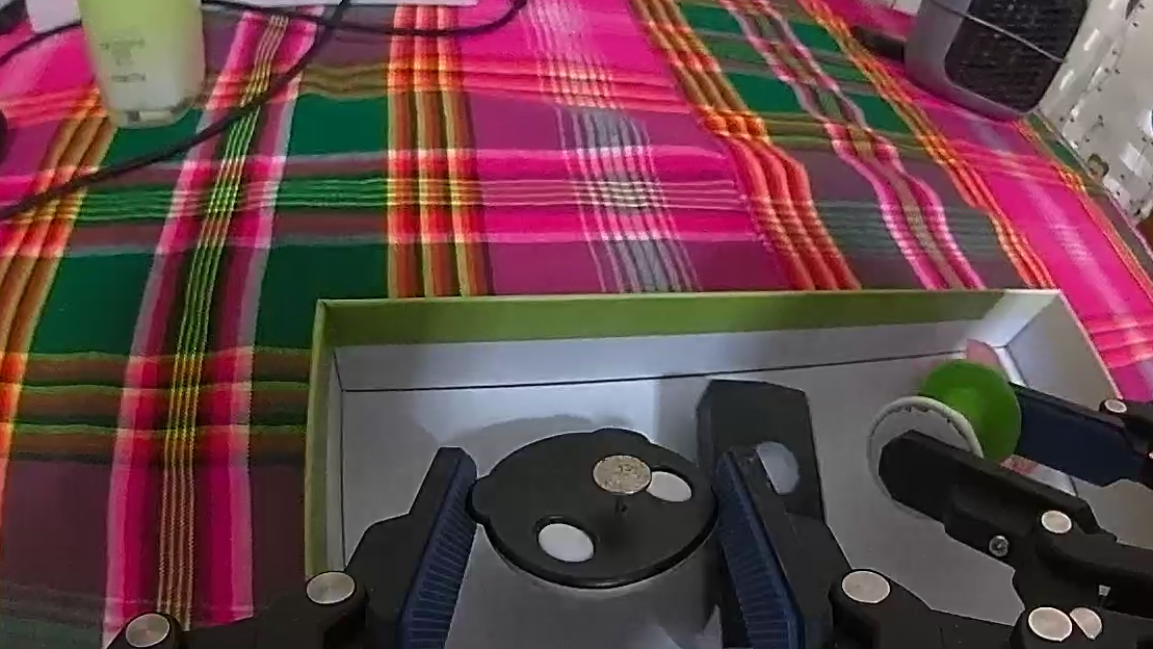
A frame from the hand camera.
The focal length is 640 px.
Would someone be mistaken to describe the grey heater as bigger than the round black disc?
=> no
If someone behind the camera can't find the grey heater, should I say check to the left or right of the round black disc?
=> right
Placing a thin print of this photo face down on a lightbox and looking down through the paper, which side would the grey heater appear on: left or right?
=> left
Scanning upward from the bottom edge of the image, which of the round black disc or the grey heater do you hit first?
=> the round black disc
First claim: the round black disc is closer to the camera than the grey heater. Second claim: the grey heater is closer to the camera than the round black disc. Which should be rejected, the first claim or the second claim?
=> the second claim
Suppose a life-size photo of the grey heater is scaled to the real-world size of the round black disc. Does it get enlarged?
=> no
